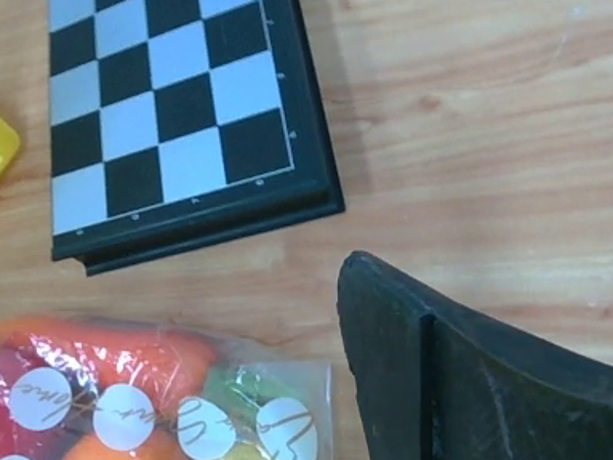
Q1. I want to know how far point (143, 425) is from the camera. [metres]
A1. Measured from the camera, point (143, 425) is 0.305 metres away.

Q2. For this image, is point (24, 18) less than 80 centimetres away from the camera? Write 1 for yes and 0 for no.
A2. 1

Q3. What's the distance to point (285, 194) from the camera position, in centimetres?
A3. Point (285, 194) is at a depth of 34.1 centimetres.

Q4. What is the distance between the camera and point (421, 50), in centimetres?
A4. The depth of point (421, 50) is 38.5 centimetres.

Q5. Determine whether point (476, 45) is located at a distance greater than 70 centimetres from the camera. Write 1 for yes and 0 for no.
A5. 0

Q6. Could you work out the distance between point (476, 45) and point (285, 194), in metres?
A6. Straight-line distance, point (476, 45) to point (285, 194): 0.131 metres.

